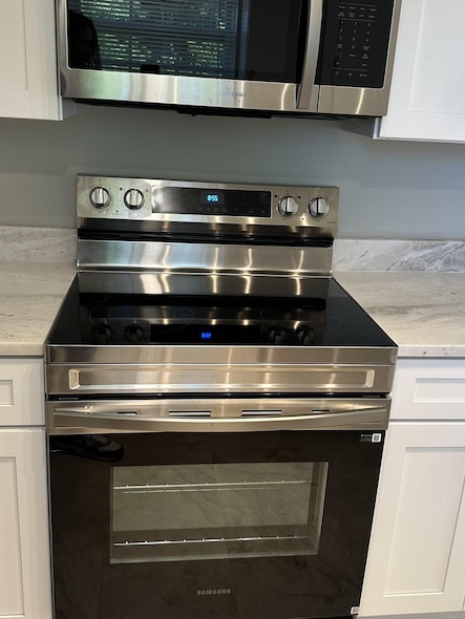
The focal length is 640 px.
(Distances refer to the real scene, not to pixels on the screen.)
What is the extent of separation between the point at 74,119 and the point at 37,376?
800 millimetres

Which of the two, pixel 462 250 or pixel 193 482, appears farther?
pixel 462 250

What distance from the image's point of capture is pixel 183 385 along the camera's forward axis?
1.42m

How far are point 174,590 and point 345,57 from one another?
4.47 feet

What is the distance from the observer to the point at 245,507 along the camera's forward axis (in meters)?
1.57

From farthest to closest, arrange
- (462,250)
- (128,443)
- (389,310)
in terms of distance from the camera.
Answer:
(462,250) → (389,310) → (128,443)

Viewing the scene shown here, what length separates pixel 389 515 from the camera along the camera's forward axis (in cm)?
166

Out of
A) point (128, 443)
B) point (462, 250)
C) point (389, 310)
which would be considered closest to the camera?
point (128, 443)

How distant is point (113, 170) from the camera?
1883 mm

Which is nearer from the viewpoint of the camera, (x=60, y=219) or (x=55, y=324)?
(x=55, y=324)

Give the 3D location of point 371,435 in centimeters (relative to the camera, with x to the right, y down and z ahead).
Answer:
(33, 30, 154)

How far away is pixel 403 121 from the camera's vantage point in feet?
5.39

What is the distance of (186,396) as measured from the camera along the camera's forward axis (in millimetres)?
1431

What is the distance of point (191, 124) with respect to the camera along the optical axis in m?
1.86

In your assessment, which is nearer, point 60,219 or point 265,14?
point 265,14

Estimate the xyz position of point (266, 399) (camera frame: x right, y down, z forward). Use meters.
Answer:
(0.08, 0.20, 1.46)

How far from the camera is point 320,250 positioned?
192 cm

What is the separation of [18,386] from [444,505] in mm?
1108

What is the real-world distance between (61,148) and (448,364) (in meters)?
1.22

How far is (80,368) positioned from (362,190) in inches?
42.6

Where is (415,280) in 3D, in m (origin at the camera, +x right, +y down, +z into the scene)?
(0.56, -0.09, 1.96)

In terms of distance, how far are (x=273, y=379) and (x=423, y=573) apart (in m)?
0.76

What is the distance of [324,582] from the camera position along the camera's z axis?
5.44 ft
